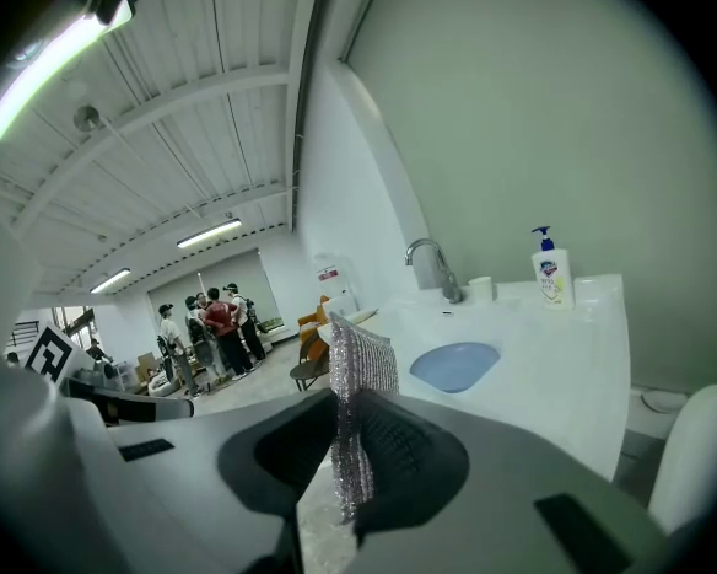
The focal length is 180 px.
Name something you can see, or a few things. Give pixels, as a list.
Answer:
- silvery mesh scrubber (357, 349)

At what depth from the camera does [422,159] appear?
2.606 feet

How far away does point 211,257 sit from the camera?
131.59 inches

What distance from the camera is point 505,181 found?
1.678 ft

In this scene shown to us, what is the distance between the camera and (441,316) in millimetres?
655

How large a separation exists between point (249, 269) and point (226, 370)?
82.75 inches

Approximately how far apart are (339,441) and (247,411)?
61 millimetres

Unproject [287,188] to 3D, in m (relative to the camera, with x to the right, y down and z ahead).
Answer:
(-1.076, -1.535, 2.597)

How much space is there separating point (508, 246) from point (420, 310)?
0.424 meters

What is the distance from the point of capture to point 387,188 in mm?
887

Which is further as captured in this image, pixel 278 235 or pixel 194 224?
pixel 278 235

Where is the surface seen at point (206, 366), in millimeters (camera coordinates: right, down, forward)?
(-2425, 1261, 2297)

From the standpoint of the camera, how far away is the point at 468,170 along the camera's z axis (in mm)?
621

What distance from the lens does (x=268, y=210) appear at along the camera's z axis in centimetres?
324.4

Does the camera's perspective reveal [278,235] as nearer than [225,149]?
No

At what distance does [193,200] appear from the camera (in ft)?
6.476

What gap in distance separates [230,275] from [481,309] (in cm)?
433.6

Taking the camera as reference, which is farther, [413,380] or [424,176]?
[424,176]
